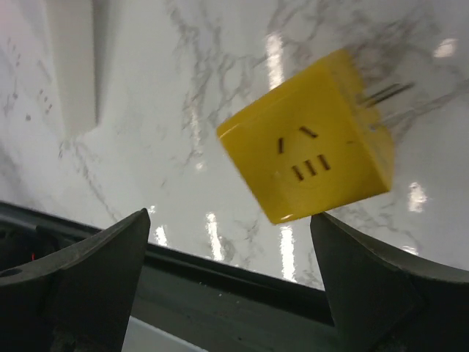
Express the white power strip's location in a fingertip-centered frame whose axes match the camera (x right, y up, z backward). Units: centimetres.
-11.6, 11.0, -3.0

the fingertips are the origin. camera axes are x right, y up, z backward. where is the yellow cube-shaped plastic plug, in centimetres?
3.4, 3.1, 3.2

